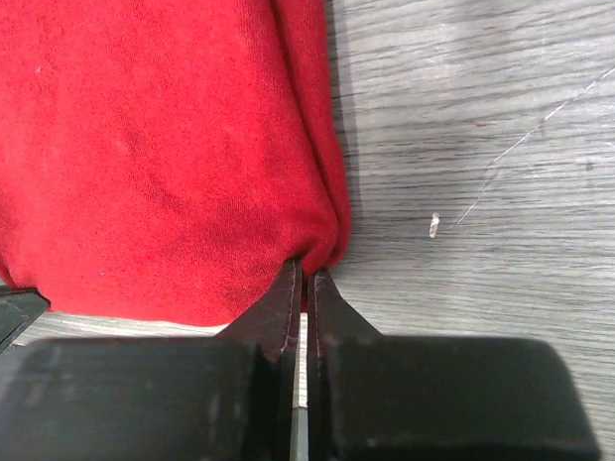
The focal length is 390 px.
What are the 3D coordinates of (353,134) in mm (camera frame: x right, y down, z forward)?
(15, -30, 122)

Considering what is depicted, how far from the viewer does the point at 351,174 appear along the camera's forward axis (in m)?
0.13

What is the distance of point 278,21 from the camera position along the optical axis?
115 mm

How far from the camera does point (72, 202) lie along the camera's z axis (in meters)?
0.18

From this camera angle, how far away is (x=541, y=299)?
0.12m

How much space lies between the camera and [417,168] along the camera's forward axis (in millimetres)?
119

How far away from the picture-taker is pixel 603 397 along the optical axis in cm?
12.6

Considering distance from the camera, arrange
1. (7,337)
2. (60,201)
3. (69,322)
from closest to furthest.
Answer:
1. (60,201)
2. (7,337)
3. (69,322)

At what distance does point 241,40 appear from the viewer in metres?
0.12

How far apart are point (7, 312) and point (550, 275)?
0.26 metres

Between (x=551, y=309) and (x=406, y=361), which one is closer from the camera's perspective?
(x=406, y=361)

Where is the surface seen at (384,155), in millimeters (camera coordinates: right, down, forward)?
(24, -24, 121)

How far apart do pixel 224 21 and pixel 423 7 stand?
58 millimetres

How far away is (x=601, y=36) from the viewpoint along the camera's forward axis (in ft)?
0.29

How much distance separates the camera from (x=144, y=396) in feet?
0.10

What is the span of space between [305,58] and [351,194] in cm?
4.5

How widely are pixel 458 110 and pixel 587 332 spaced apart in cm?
8.1

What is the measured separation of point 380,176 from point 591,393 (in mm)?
101

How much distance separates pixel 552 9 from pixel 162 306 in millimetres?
178

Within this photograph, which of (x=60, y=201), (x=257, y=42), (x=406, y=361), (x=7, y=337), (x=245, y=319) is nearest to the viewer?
(x=406, y=361)

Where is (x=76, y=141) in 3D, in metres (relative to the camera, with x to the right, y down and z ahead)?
(-0.097, -0.038, 0.163)

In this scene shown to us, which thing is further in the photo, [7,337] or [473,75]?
[7,337]

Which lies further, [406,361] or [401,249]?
[401,249]
